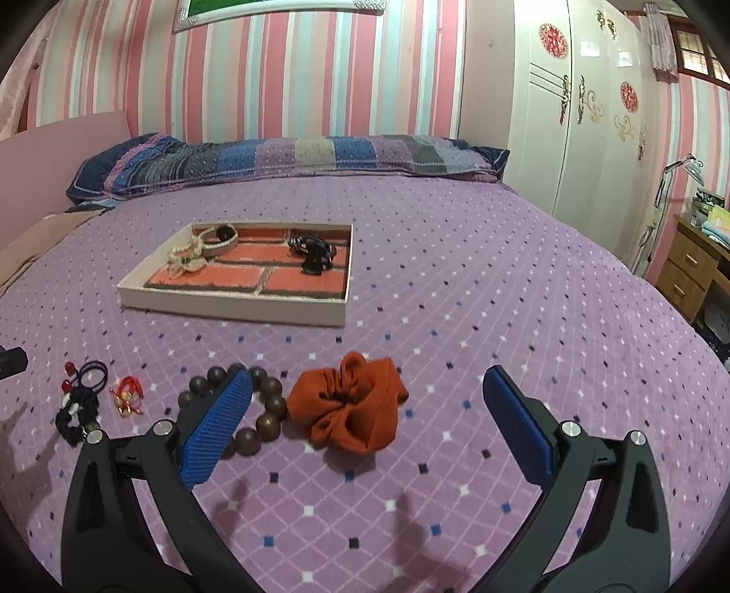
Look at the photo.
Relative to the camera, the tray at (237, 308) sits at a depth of 29.5 cm.
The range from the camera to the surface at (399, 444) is 18.9 cm.
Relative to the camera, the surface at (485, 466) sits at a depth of 16.7 cm.
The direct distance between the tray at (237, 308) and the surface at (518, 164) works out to 139.1 cm.
